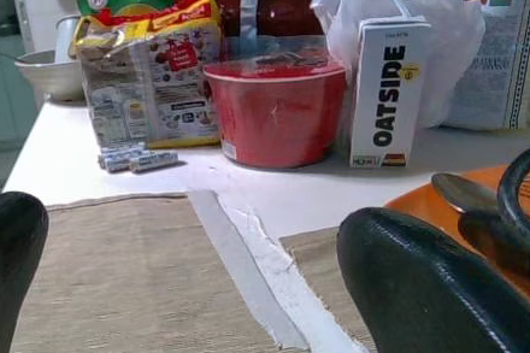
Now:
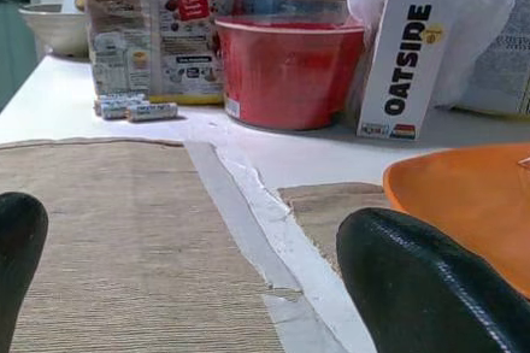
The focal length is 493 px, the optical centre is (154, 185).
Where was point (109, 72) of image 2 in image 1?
[108, 124]
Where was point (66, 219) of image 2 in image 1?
[87, 291]
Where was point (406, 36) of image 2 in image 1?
[385, 75]
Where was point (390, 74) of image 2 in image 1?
[375, 109]
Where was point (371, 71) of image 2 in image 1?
[356, 108]
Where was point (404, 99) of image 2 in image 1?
[390, 131]
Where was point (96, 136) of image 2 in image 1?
[104, 196]
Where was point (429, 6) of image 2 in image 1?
[403, 47]
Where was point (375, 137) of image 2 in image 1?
[367, 168]
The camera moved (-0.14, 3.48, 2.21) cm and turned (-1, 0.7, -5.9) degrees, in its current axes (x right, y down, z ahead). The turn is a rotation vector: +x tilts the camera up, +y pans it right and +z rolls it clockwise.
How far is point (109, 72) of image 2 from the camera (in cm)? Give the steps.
Same point in image 1: (108, 124)
Lens distortion: small
With the camera's turn undone = (108, 124) rotated by (1, -0.7, 5.9) degrees = (109, 110)
Disparity in y = 110 - 72 = 38 px
Pixels from centre = 110 - 185 = -75 px
Depth = (focal length · move down - pixels from centre · move ahead) / disparity = (493 · 3.48 - (-75) · 2.21) / 38 = (1715.64 - (-165.75)) / 38 = 1881.39 / 38 = 49.5 cm
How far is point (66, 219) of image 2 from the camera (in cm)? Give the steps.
Same point in image 1: (87, 291)
Lens distortion: small
With the camera's turn undone = (87, 291) rotated by (1, -0.7, 5.9) degrees = (71, 275)
Disparity in y = 275 - 219 = 56 px
Pixels from centre = 275 - 185 = 90 px
Depth = (focal length · move down - pixels from centre · move ahead) / disparity = (493 · 3.48 - 90 · 2.21) / 56 = (1715.64 - 198.9) / 56 = 1516.74 / 56 = 27.1 cm
